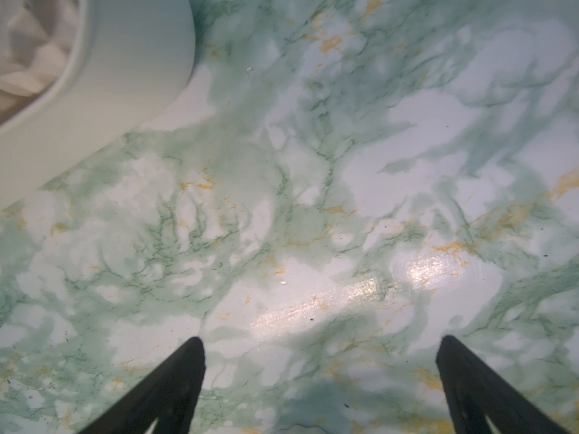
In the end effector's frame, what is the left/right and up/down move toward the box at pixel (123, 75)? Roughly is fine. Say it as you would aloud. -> Left by eighty-five millimetres, then up by ninety-one millimetres
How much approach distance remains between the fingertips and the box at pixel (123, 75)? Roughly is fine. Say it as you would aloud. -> Fifty-eight millimetres
